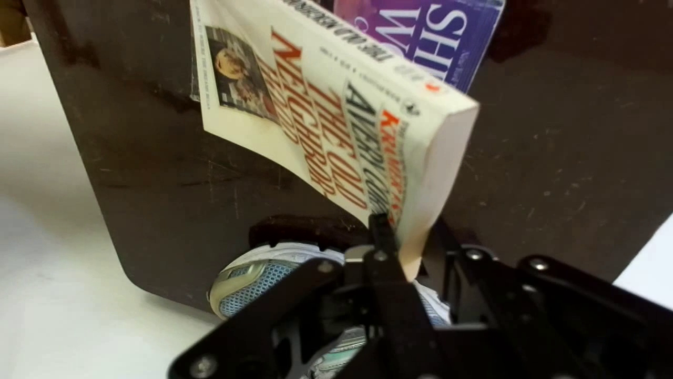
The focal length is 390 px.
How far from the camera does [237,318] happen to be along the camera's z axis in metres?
0.098

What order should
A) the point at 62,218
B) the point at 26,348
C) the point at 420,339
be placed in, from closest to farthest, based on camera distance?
the point at 420,339, the point at 26,348, the point at 62,218

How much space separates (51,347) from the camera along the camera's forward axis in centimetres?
49.2

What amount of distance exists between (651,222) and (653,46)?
119 millimetres

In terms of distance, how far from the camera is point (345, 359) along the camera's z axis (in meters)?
0.288

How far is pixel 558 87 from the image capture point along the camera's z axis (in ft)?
0.733

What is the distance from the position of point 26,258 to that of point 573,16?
29.09 inches

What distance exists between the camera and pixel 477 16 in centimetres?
18.5

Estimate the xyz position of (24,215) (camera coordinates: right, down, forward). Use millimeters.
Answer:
(-529, 39, 648)

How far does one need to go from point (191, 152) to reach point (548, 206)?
0.288 meters

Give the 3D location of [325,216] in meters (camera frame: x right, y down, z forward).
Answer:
(-0.012, 0.022, 0.340)

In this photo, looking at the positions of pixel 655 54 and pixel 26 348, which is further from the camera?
pixel 26 348

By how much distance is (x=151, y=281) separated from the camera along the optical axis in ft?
1.562

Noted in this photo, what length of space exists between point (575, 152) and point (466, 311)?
174 mm

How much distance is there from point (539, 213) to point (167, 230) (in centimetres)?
35.2

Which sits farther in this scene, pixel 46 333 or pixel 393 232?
pixel 46 333

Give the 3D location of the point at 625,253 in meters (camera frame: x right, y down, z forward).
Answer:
(0.202, 0.043, 0.273)

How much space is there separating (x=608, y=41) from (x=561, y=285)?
0.527 ft

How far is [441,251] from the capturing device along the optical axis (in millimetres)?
143

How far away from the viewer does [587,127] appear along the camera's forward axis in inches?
9.11

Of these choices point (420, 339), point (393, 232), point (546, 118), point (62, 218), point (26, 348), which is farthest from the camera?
point (62, 218)

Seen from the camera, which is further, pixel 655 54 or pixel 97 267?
pixel 97 267

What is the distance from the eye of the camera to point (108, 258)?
0.595m
